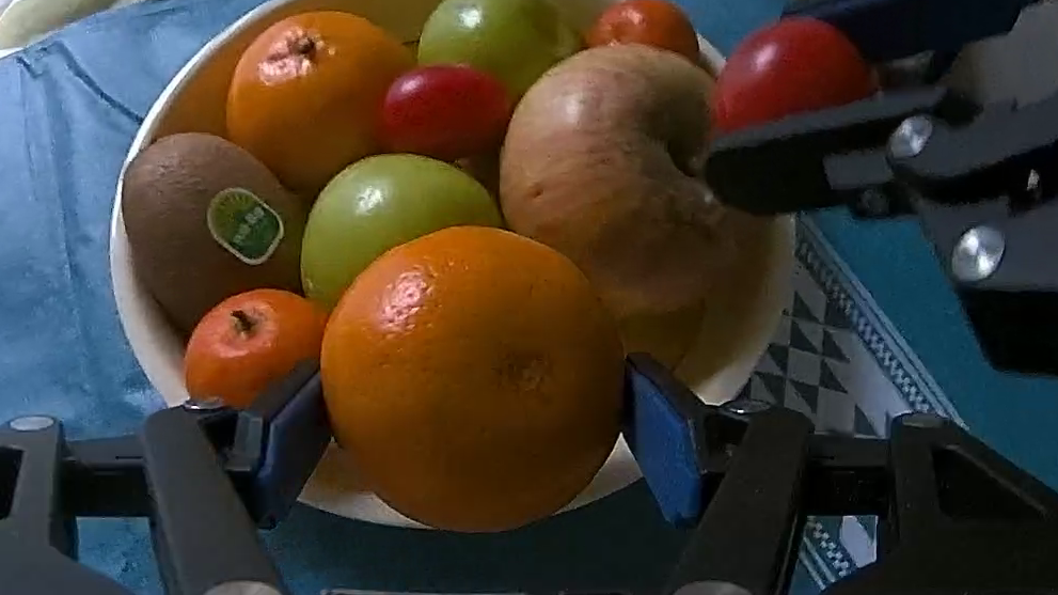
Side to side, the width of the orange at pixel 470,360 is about 2 in.
